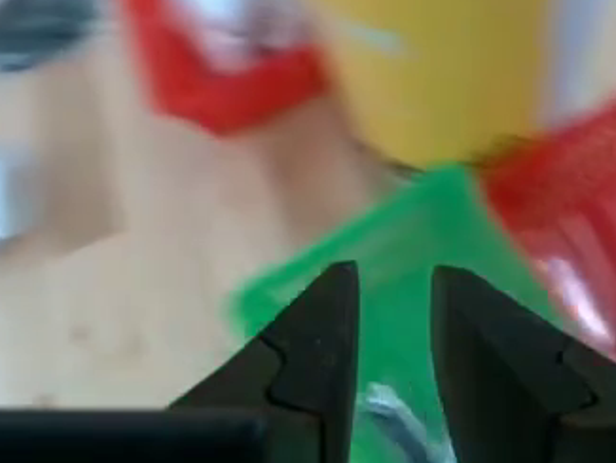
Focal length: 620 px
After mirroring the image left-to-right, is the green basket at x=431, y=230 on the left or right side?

Left.

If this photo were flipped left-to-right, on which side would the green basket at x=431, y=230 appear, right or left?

Left.

